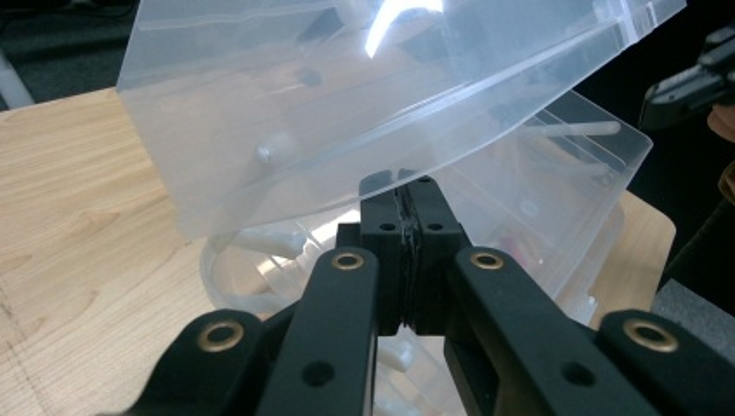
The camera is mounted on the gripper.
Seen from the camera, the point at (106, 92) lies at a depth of 16.8 inches.
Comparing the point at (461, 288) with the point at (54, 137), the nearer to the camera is the point at (461, 288).
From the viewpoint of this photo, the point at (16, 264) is 11.1 inches away.
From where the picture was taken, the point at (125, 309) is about 11.0 inches away.
